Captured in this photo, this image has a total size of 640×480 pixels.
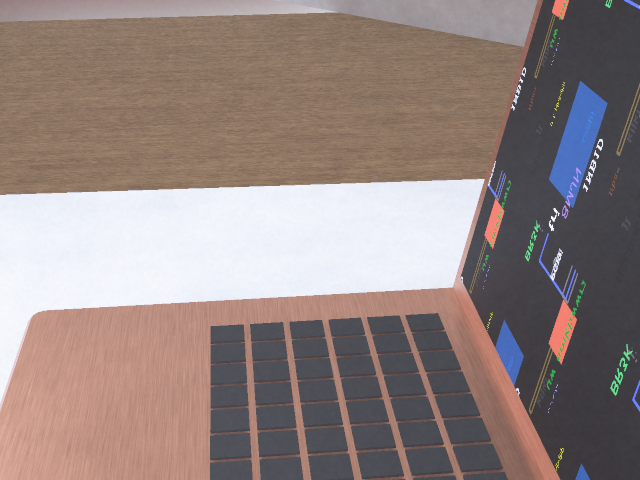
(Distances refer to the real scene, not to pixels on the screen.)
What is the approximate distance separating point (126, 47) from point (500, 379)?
11.957 ft

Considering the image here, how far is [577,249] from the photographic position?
41.4cm

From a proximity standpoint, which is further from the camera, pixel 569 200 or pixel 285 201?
pixel 285 201

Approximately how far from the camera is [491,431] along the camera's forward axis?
439 mm

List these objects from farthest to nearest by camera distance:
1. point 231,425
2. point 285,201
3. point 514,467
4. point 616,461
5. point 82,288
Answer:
point 285,201, point 82,288, point 231,425, point 514,467, point 616,461

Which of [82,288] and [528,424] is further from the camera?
[82,288]

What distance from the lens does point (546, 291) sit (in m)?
0.437

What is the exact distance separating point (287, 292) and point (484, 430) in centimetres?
17.9

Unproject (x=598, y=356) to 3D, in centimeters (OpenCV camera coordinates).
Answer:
(9.7, 4.1, 38.0)

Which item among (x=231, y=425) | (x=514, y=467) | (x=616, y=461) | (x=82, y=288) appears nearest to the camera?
(x=616, y=461)

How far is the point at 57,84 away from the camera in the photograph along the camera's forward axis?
3.490m

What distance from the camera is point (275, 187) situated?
0.740 meters

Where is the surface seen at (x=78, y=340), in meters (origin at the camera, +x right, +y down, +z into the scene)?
(-0.114, 0.048, 0.517)

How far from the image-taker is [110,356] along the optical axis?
1.647 feet

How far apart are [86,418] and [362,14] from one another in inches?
159.30

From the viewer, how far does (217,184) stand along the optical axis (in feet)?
8.562

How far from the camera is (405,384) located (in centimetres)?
47.2

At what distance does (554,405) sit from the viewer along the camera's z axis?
1.346 feet

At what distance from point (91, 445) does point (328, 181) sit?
2.194m

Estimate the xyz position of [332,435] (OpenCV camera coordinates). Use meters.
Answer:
(0.005, 0.078, 0.437)

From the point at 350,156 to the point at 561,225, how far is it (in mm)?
2358

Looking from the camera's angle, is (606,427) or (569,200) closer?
(606,427)

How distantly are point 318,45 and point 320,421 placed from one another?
11.695ft
